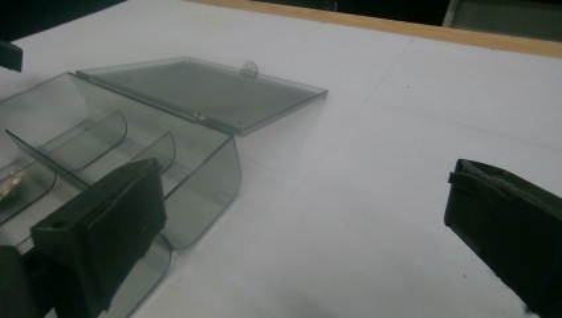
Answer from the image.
Which one is more distant from the lens: the point at (235, 35) or the point at (86, 168)? the point at (235, 35)
Which one is more distant from the lens: the point at (347, 48) or the point at (522, 147)? the point at (347, 48)
Which one is more distant from the lens: the point at (554, 164) or the point at (244, 248)? the point at (554, 164)
From the point at (522, 147), how far is the point at (554, 164)? A rough figure will do. 20 millimeters
Camera distance of the point at (398, 183)? A rough figure will do. 188 millimeters
For the log: distance between the point at (86, 168) and the point at (235, 35)? A rough figure will do. 255 millimeters
